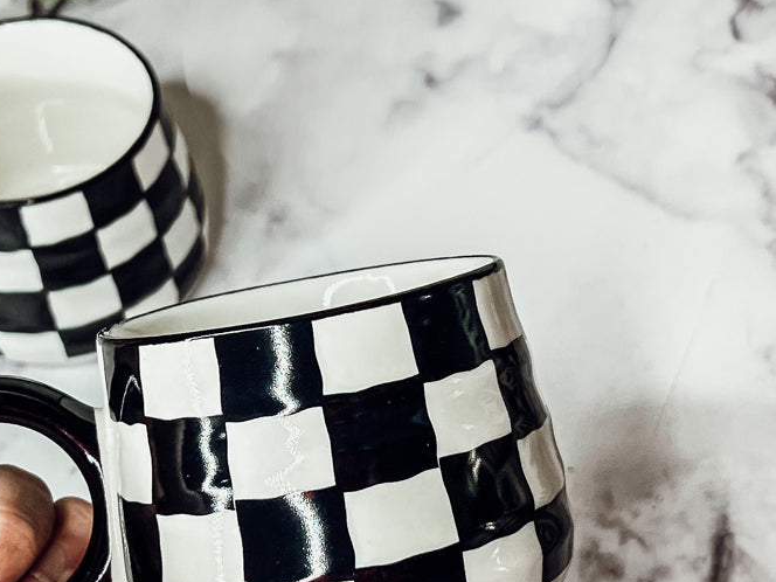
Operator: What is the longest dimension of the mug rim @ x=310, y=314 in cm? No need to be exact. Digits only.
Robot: 8
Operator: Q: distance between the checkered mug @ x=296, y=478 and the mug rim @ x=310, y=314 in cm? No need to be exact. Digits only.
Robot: 3
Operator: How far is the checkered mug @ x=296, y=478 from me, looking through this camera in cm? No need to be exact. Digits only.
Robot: 32
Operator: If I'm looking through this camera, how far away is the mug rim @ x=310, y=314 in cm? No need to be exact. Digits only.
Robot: 32
